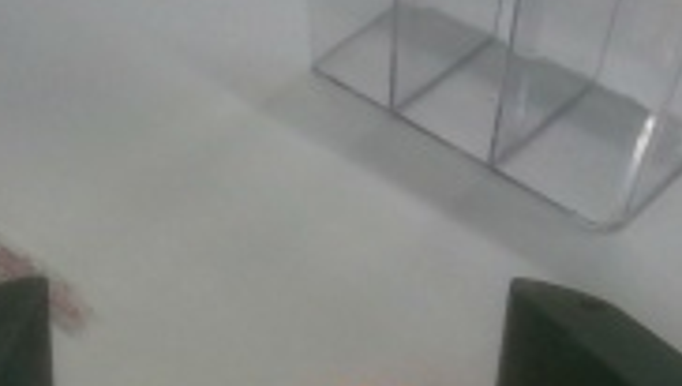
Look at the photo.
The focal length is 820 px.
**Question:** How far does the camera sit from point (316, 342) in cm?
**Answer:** 23.0 cm.

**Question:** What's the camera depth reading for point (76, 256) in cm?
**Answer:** 25.3 cm.

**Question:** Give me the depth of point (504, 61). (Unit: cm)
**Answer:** 24.6 cm.

